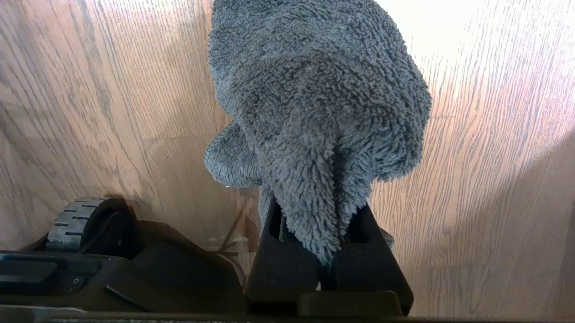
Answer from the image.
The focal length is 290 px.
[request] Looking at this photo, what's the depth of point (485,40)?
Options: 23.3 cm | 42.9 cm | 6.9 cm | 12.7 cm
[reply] 42.9 cm
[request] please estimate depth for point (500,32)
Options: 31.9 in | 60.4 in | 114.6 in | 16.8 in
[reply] 16.8 in
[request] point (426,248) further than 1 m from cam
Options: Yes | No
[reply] No
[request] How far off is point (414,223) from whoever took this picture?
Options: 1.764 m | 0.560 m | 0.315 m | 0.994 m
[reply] 0.560 m
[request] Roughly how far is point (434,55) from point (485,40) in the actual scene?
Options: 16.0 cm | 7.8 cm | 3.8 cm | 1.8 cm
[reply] 7.8 cm
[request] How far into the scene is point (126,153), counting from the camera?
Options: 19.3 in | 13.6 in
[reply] 19.3 in
